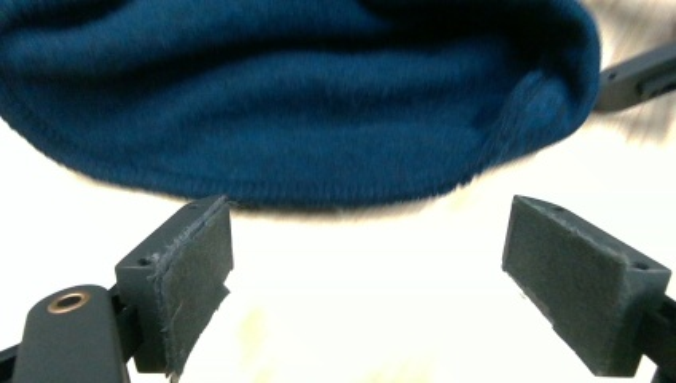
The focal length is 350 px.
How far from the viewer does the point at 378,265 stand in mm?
125

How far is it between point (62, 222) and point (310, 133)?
10.0cm

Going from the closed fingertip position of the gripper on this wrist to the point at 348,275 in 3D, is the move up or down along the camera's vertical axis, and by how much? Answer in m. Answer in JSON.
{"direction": "down", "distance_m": 0.023}

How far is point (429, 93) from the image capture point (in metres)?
0.162

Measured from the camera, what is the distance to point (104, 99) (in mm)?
148

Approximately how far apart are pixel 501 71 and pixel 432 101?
0.038 meters

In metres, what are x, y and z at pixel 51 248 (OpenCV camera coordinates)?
(-0.101, 0.020, 0.122)

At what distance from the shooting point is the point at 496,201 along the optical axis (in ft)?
0.465

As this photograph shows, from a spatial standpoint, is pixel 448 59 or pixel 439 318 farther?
pixel 448 59

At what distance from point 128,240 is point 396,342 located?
9.4 centimetres

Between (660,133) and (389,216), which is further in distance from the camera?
(660,133)

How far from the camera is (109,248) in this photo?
115 millimetres

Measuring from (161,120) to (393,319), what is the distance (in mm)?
124

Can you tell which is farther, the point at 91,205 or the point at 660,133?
the point at 660,133

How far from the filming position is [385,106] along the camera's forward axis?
159 mm

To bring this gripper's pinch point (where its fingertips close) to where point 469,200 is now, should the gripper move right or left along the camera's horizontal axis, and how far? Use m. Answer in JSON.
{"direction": "right", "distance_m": 0.044}

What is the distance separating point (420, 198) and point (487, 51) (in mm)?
87

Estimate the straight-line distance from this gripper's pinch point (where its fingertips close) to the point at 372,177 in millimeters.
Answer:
30

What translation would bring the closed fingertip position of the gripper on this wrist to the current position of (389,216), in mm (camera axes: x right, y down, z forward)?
(10, 3, 23)

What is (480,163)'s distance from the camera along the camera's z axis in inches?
5.72

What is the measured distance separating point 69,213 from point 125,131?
39 mm

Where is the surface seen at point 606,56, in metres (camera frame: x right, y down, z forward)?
(0.153, -0.076, 0.193)

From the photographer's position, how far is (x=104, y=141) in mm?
144

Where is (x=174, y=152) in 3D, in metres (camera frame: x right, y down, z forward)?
(-0.067, -0.016, 0.143)

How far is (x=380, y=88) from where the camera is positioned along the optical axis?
15.5 centimetres
